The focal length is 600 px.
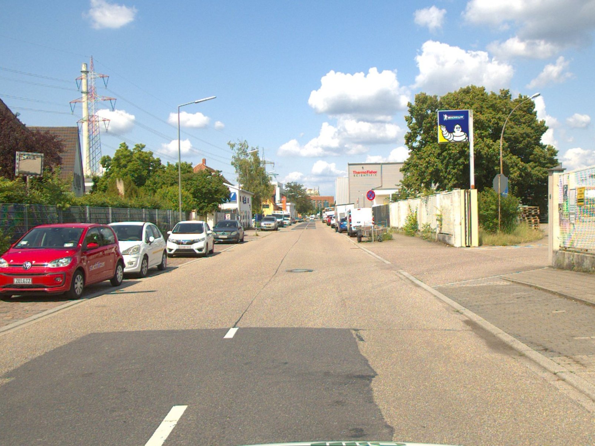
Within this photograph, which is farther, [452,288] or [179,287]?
[179,287]

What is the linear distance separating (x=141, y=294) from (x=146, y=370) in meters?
7.16

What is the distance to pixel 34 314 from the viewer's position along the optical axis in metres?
10.8

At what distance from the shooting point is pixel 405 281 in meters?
14.3

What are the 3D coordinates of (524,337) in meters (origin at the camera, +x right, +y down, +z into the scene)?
(2.90, 1.40, 7.54)

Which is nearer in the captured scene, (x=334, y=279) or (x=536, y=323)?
(x=536, y=323)

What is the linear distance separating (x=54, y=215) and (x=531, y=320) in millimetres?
17084

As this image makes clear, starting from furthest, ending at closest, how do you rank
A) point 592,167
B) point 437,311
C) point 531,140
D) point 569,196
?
point 531,140 → point 569,196 → point 592,167 → point 437,311

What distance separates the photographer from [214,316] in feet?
31.7

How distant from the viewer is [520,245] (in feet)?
85.9

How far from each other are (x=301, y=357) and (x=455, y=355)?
1.73 metres

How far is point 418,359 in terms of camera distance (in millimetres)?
6610

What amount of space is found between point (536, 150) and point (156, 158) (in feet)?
115

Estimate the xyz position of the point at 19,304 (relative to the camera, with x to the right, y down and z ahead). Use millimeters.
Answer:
(-5381, 1515, 11922)

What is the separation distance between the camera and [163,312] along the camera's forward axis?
34.1ft

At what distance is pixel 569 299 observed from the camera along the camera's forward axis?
1013cm

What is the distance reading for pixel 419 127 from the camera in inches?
2252

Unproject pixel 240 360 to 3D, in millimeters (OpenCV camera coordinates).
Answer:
(-615, 1423, 6579)

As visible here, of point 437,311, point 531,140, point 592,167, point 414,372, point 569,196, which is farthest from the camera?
point 531,140

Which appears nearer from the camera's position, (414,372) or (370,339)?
(414,372)

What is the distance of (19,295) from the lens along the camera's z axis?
1203 cm

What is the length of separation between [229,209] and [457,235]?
46.4m

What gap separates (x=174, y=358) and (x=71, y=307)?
5588 mm
